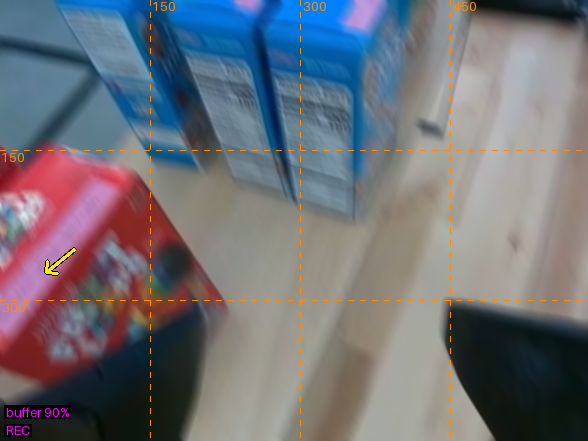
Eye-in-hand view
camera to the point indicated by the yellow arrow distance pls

133 mm

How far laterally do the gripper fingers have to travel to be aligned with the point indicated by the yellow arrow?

left by 82 mm

